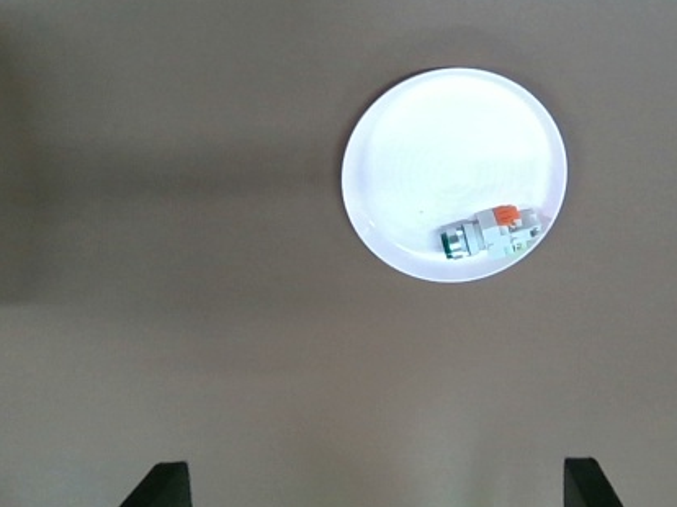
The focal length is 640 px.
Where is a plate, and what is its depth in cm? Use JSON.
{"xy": [457, 141], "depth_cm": 51.9}
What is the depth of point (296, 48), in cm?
48.7
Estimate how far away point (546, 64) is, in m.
0.50
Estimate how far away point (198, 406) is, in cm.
62.3
